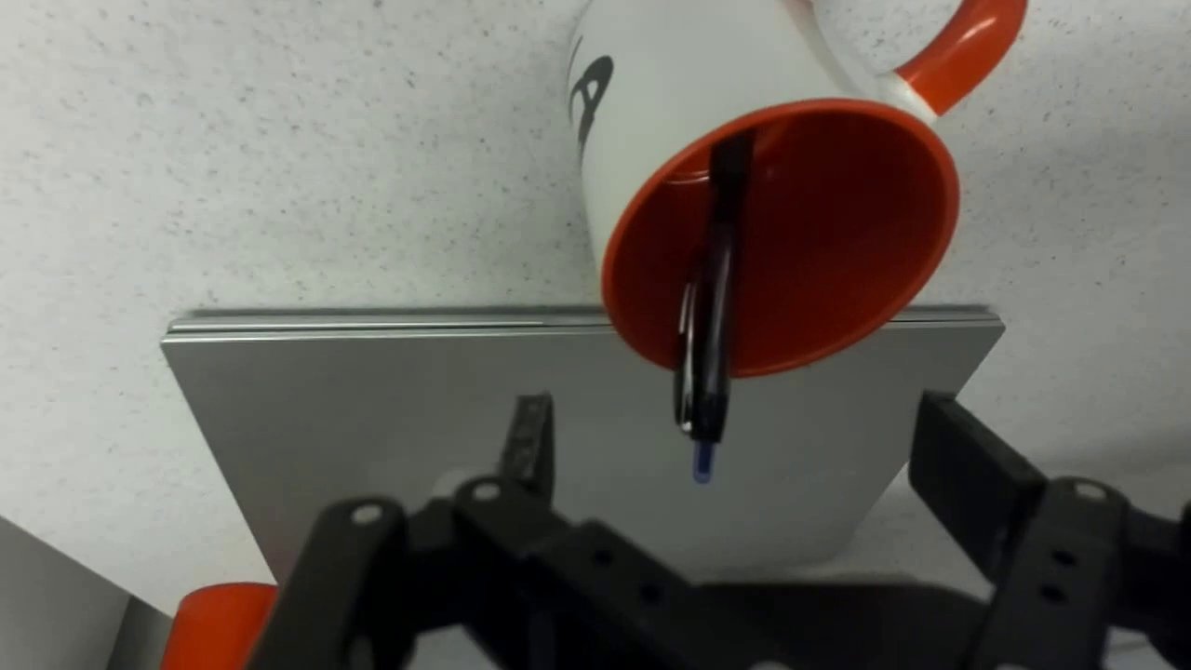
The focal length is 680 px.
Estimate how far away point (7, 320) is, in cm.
26.3
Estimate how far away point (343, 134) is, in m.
0.23
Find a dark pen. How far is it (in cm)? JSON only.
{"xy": [714, 308], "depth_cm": 17.6}
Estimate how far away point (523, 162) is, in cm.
24.0
